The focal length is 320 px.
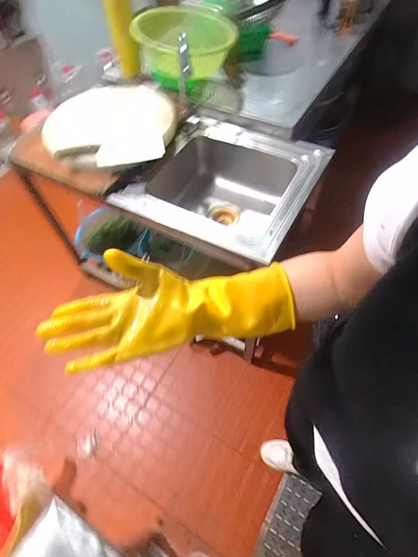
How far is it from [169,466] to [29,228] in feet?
4.079

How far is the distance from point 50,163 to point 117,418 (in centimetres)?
101.7

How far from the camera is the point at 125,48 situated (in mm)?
1195

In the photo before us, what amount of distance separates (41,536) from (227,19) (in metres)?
1.435

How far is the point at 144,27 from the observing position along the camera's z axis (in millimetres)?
1061

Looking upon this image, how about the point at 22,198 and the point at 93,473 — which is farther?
the point at 22,198

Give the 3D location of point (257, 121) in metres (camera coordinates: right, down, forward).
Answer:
(0.169, -0.546, 1.117)

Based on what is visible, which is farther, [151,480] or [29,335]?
[29,335]

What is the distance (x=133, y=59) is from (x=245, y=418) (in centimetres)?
150.7

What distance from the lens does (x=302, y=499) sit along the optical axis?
1167 mm

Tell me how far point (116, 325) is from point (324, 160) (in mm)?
987

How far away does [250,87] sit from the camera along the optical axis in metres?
1.253

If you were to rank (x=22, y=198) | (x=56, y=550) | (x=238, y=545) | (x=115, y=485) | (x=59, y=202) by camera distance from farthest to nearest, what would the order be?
(x=22, y=198)
(x=59, y=202)
(x=115, y=485)
(x=238, y=545)
(x=56, y=550)

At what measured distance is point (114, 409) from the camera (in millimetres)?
1373

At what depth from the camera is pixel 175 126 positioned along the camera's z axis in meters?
0.963

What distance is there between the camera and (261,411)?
1.354 meters

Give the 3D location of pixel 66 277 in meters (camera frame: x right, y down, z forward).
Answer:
(-0.727, -0.003, 1.635)

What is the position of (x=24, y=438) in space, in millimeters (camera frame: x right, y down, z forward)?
(-897, 777, 1559)

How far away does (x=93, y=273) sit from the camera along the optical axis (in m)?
1.679

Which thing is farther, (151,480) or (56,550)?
(151,480)

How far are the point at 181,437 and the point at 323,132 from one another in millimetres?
2068

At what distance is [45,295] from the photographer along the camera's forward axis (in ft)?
5.331

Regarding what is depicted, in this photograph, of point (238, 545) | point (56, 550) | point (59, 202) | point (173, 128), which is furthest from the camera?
point (59, 202)
